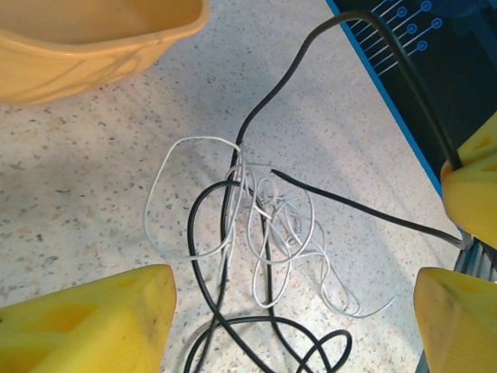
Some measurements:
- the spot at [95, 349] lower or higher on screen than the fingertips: Lower.
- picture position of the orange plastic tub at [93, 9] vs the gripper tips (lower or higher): Higher.
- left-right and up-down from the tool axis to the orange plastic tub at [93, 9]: Left: 14.3 cm and up: 5.4 cm.
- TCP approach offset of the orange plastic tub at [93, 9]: 19.6 cm.
